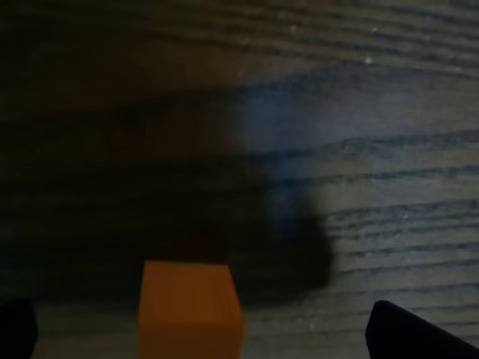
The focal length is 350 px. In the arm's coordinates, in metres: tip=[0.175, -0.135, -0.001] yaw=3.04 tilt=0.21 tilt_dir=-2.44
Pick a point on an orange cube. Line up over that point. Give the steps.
Orange cube: pixel (190, 322)
Going straight down, the gripper lands at: (197, 321)
Offset right in the image ≈ -0.002 m
Offset up in the image ≈ 0.010 m
Image right, in the arm's axes = (cos(yaw), sin(yaw)) = (cos(3.04), sin(3.04)) = (-0.995, 0.101)
Image up, in the arm's axes = (-sin(yaw), cos(yaw)) = (-0.101, -0.995)
Move = offset right × image right + offset up × image up = -0.002 × (-0.995, 0.101) + 0.010 × (-0.101, -0.995) = (0.001, -0.010) m
New position = tip + move = (0.175, -0.135) + (0.001, -0.010) = (0.176, -0.145) m
Distance to move = √(0.001² + (-0.010)²) = 0.010 m
Lined up already (within 0.02 m)? 0.010 < 0.02, so yes
